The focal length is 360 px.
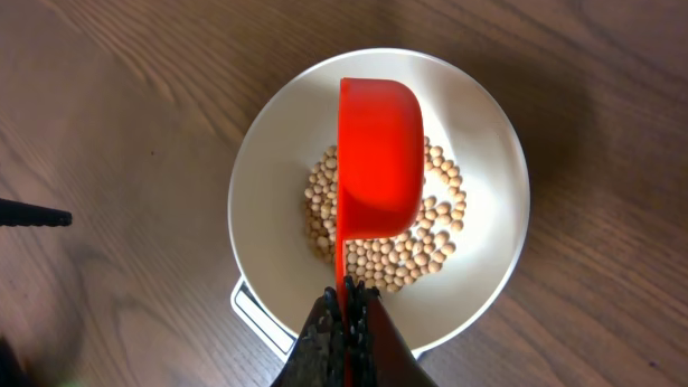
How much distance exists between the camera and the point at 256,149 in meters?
0.23

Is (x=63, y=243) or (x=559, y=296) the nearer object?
(x=559, y=296)

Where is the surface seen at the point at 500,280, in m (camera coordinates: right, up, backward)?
(0.071, -0.040, -0.166)

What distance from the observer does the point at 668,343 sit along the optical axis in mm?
220

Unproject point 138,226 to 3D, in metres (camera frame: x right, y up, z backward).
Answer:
(-0.226, -0.036, -0.392)

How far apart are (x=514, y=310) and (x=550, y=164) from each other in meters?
0.10

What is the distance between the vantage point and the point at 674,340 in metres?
0.22

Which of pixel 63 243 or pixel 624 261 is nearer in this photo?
pixel 624 261

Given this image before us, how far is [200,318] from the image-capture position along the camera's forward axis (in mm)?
345

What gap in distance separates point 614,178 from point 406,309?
16.4 centimetres

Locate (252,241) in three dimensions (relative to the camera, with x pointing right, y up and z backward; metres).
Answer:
(-0.058, -0.030, -0.229)

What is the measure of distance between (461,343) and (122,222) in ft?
1.21

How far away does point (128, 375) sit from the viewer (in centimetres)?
36.8

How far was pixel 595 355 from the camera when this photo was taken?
0.23 m

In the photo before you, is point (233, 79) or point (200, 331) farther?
point (233, 79)

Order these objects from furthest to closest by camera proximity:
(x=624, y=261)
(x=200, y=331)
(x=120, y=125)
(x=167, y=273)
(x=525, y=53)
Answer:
(x=120, y=125)
(x=167, y=273)
(x=200, y=331)
(x=525, y=53)
(x=624, y=261)

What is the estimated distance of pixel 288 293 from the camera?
8.77 inches

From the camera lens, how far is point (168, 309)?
361 mm

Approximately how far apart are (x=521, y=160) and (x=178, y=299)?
0.34 metres

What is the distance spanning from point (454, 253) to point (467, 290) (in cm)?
4.2

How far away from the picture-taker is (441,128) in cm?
23.8

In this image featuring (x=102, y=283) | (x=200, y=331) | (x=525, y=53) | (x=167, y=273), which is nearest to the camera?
(x=525, y=53)

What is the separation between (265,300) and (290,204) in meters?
0.08
